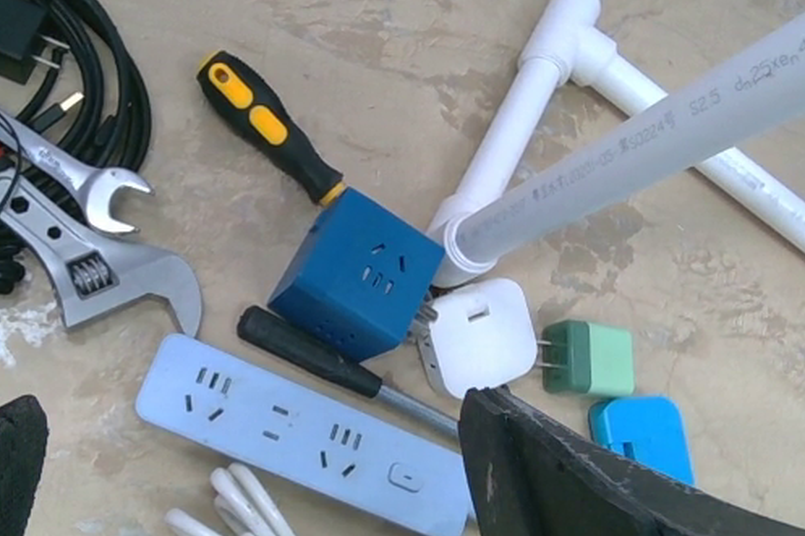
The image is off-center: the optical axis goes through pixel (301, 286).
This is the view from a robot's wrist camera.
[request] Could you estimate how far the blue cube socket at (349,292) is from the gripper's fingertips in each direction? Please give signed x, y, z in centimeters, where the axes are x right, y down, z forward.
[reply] (3.0, -2.1, 17.4)
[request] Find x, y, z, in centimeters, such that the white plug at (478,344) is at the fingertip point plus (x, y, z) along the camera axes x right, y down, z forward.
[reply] (10.4, 0.7, 22.9)
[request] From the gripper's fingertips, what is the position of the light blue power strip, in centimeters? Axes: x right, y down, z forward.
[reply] (-3.4, 2.7, 17.6)
